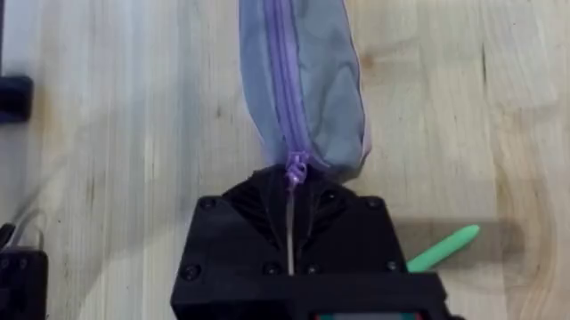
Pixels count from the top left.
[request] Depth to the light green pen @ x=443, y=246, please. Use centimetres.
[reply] I'd say 23 centimetres.
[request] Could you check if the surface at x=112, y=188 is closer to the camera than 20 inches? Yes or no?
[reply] Yes
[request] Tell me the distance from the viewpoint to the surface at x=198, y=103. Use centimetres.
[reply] Depth: 29 centimetres.
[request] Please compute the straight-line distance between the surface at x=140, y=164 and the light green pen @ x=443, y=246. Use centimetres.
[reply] It's about 25 centimetres.
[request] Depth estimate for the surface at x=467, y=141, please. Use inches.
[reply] The surface at x=467, y=141 sits about 9 inches away.
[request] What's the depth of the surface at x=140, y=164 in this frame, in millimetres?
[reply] The depth is 290 millimetres.
